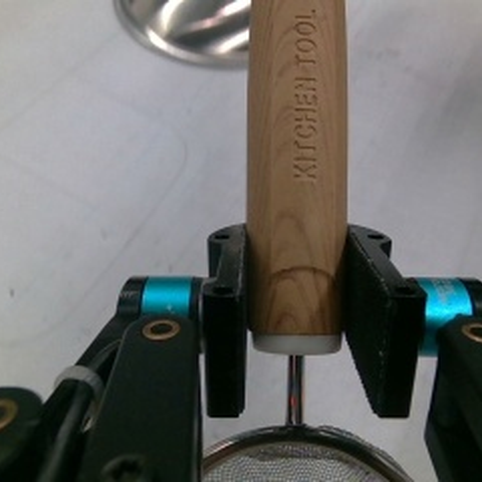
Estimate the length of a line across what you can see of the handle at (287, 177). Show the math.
Real size ≈ 2.0 cm
Edge pixels: (248, 177), (346, 177)
Size in pixels = 346 - 248 = 98 px
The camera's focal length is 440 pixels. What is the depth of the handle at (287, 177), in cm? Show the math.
Depth = focal length * real size / size in pixels = 440 * 2.0 / 98 = 9.0 cm
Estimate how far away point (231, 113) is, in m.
0.262
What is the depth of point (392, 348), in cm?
6.7
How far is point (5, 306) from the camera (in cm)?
19.2
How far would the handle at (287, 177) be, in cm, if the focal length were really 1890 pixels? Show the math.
Depth = focal length * real size / size in pixels = 1890 * 2.0 / 98 = 38.6 cm
